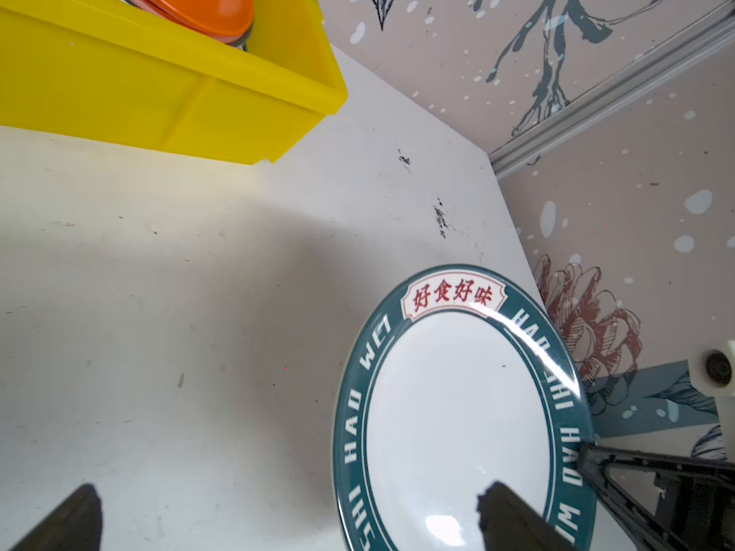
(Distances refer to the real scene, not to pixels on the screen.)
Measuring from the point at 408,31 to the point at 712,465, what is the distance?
54.9 cm

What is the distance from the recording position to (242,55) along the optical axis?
215 millimetres

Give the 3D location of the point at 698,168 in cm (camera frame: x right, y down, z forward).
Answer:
(48.4, -15.1, 71.7)

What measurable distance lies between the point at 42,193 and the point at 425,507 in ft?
0.85

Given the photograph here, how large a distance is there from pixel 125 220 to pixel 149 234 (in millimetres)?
16

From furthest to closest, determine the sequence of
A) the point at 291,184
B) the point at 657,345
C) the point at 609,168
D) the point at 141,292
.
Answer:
the point at 609,168
the point at 657,345
the point at 291,184
the point at 141,292

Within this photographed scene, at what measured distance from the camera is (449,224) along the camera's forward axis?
1.973ft

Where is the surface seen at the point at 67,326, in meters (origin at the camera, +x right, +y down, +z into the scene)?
(-0.155, 0.025, 0.182)

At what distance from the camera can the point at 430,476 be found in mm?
221

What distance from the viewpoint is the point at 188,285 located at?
246 mm

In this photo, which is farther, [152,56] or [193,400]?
[193,400]

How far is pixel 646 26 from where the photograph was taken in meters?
0.71

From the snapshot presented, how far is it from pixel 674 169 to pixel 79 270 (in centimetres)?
83.9

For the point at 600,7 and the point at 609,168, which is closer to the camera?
the point at 600,7

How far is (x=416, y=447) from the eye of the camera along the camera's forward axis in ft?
0.72

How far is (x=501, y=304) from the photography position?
260 mm

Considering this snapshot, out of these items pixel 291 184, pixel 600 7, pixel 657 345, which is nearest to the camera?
pixel 291 184

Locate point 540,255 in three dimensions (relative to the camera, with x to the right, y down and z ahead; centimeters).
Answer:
(31.6, -3.7, 84.9)

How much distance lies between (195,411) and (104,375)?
5.5 cm

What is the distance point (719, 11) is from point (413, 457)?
2.733 ft

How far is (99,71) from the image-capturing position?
180 mm

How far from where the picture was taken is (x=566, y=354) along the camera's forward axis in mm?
274

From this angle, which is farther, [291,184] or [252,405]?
[291,184]
